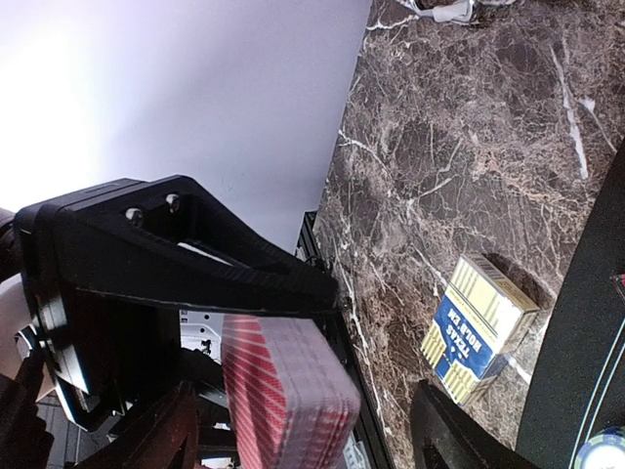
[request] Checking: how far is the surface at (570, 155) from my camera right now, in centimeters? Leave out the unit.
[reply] 14.3
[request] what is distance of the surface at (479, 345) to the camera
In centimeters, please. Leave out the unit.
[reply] 18.8
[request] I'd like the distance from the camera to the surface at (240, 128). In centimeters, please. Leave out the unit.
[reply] 51.0
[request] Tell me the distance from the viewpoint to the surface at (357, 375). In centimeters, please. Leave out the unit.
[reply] 39.5
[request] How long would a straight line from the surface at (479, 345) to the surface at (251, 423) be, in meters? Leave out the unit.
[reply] 0.164
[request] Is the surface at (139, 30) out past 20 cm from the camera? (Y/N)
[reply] Y.
